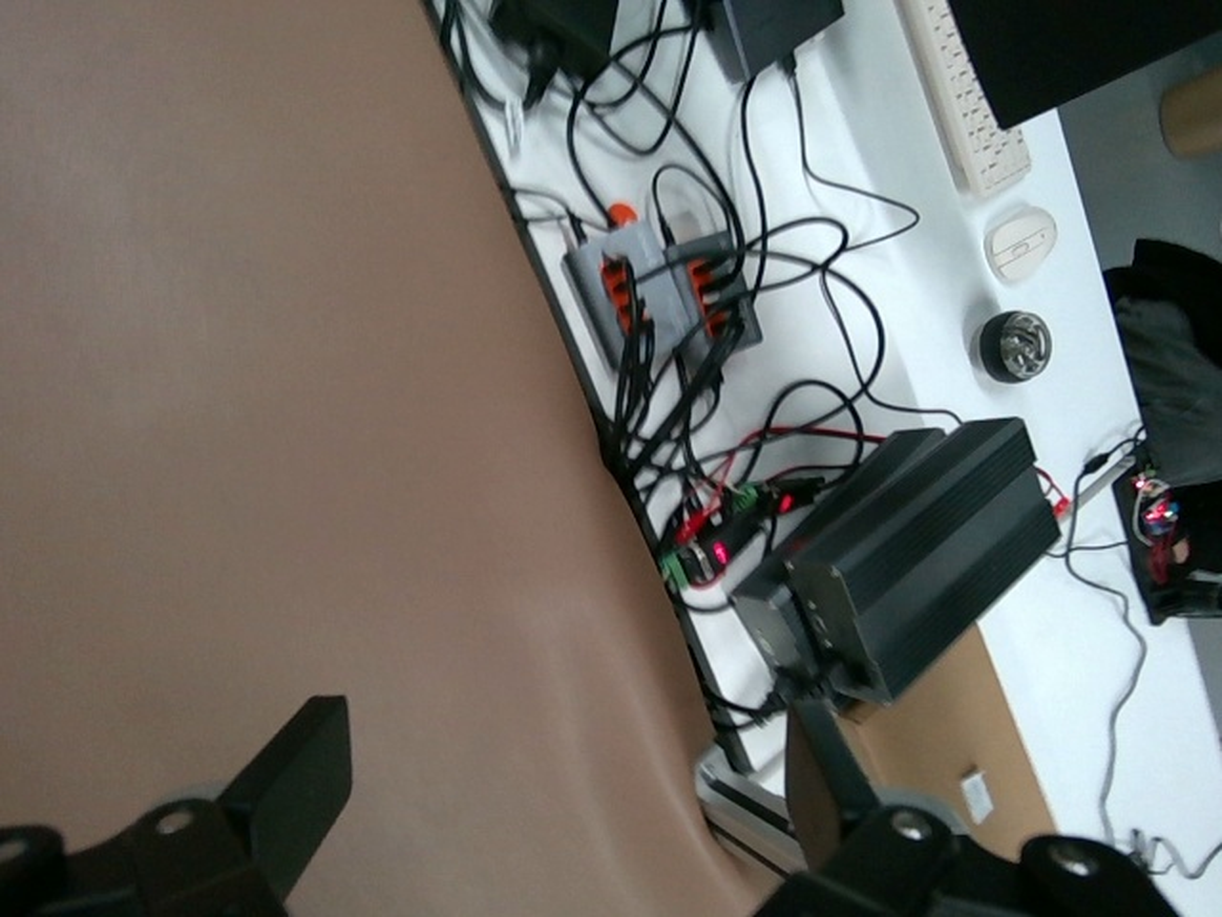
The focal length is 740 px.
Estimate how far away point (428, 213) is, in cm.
48.5
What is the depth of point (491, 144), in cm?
52.1
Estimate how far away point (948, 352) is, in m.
0.750
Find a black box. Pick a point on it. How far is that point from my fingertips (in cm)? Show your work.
Where the fingertips would meet: at (570, 746), depth: about 16.4 cm
Black box: at (898, 562), depth: about 54.1 cm
Ahead = object depth - fingertip depth = 54.1 - 16.4 = 37.7 cm
Right of the fingertips: about 21.7 cm
Down from the fingertips: about 0.8 cm
Distance = sqrt(ahead^2 + right^2 + down^2) = sqrt(37.7^2 + 21.7^2 + 0.8^2) = 43.5 cm
